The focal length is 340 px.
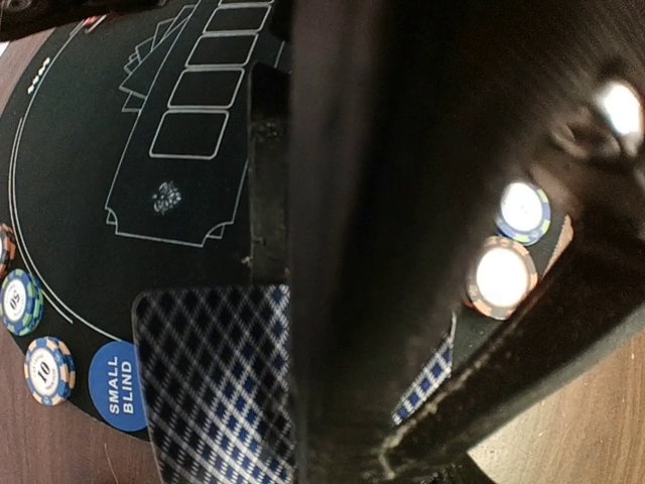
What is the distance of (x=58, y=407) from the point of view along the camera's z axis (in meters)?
0.146

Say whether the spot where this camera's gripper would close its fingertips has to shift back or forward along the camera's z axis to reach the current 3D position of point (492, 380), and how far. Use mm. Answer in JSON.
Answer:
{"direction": "back", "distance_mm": 50}

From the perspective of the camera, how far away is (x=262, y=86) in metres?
0.087

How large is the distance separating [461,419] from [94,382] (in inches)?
7.28

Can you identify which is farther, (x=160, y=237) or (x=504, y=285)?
(x=160, y=237)

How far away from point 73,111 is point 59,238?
105 millimetres

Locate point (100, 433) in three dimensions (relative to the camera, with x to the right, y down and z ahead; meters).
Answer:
(-0.132, 0.103, 0.143)

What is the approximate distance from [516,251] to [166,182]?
0.188 metres

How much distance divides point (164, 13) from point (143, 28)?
0.022 meters

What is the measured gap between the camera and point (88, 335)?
15.4 cm

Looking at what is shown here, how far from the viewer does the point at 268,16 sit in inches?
8.04

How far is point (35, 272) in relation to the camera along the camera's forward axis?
0.535 ft

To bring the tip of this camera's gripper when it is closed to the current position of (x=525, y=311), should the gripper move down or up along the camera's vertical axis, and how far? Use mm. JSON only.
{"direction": "up", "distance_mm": 44}

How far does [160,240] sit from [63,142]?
0.129 m

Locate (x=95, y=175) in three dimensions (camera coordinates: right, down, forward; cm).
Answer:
(-15.1, -4.9, 17.7)

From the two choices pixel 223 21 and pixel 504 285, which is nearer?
pixel 504 285

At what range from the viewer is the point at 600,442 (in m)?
0.136

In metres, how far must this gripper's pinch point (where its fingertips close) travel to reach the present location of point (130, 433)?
0.127

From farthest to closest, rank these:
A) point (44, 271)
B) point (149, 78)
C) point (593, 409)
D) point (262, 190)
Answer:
point (149, 78) > point (44, 271) > point (593, 409) > point (262, 190)

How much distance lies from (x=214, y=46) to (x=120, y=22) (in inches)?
4.89

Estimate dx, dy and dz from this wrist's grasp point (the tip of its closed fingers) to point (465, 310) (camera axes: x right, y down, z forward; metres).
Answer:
(0.064, -0.025, 0.062)

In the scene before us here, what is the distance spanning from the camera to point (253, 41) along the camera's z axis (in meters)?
0.197

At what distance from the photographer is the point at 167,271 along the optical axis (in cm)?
16.2

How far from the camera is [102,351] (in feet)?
0.487

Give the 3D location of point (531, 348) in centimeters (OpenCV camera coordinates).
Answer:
(2.9, 1.4, 4.1)

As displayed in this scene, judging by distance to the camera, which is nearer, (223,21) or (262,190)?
(262,190)

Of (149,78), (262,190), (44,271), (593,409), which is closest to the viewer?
(262,190)
